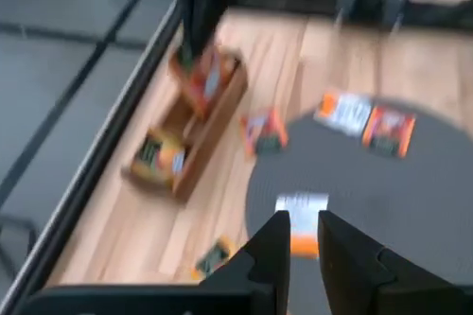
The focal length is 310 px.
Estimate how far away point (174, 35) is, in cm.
59.1
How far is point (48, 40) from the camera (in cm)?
188.8
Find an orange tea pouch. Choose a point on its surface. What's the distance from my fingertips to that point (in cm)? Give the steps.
Where the fingertips would meet: pixel (305, 226), depth ≈ 11.0 cm
Orange tea pouch: pixel (389, 131), depth ≈ 46.5 cm
Forward = object depth − fingertip depth = 46.5 − 11.0 = 35.5 cm
Right of the fingertips ≈ 16.1 cm
Down from the fingertips ≈ -8.2 cm
Straight-line distance = √(forward² + right² + down²) = √(35.5² + 16.1² + (-8.2)²) = 39.8 cm
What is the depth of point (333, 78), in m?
0.529
